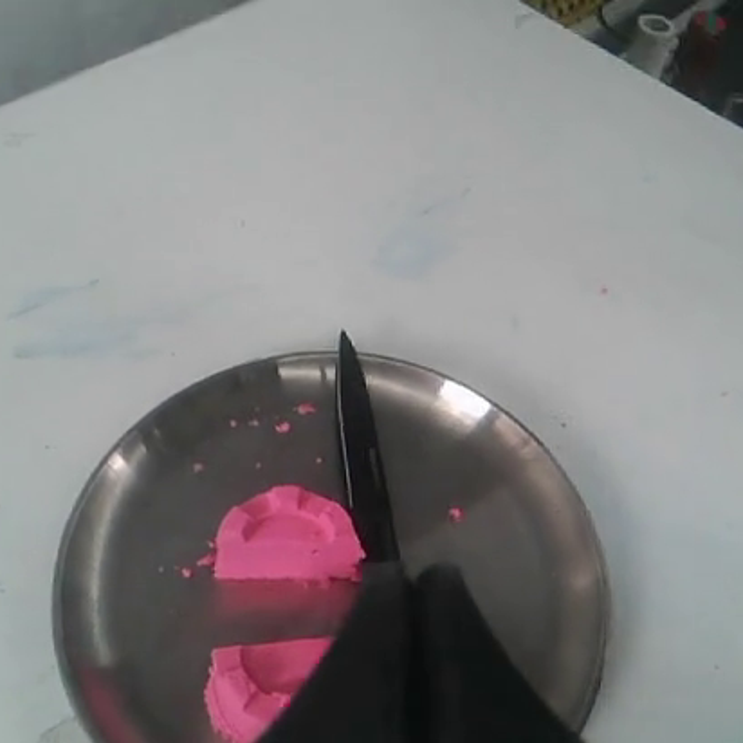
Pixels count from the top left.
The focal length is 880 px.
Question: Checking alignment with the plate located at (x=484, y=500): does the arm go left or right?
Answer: right

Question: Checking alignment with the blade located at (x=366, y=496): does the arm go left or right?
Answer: left

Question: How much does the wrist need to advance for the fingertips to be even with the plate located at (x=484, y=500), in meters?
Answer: 0.326 meters

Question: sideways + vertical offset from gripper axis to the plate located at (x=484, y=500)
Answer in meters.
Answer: right 0.042 meters / down 0.150 meters

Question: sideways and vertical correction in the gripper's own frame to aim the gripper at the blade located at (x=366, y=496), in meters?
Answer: left 0.021 meters / down 0.143 meters

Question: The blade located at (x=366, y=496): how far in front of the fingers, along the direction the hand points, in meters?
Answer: 0.316 meters

